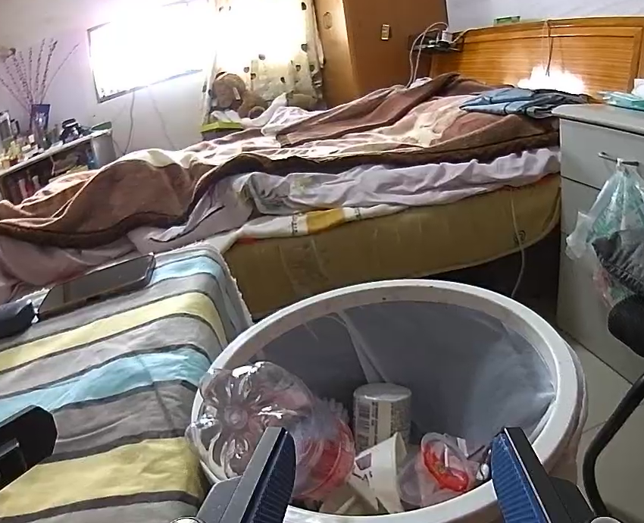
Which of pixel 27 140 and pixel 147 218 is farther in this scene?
pixel 27 140

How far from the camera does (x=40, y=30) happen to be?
2414 mm

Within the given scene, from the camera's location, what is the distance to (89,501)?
21.7cm

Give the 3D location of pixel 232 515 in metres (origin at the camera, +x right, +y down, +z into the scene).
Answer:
(-0.019, 0.049, 0.082)

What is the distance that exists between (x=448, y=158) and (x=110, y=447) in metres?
0.945

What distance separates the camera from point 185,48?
2.700 meters

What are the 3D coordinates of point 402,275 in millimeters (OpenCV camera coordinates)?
(170, 29, 981)

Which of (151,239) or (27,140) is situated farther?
(27,140)

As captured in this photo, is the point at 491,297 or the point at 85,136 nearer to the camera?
the point at 491,297

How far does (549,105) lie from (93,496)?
1.194 m

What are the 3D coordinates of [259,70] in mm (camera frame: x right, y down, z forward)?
(-429, -1236, 2839)

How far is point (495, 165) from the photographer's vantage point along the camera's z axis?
0.991 meters

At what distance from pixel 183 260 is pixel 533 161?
80.6cm

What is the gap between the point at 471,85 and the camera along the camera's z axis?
5.117ft

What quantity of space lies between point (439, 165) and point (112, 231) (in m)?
0.750

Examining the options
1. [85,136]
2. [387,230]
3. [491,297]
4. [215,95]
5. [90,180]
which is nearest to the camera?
[491,297]

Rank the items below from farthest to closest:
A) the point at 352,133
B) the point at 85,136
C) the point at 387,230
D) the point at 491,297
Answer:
1. the point at 85,136
2. the point at 352,133
3. the point at 387,230
4. the point at 491,297

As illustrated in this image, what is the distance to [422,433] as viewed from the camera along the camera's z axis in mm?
384

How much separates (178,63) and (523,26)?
211.4 cm

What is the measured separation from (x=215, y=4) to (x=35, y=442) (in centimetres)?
302.1

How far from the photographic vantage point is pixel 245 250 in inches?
36.42

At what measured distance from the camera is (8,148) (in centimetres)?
239.9

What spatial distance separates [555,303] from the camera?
112.1 cm
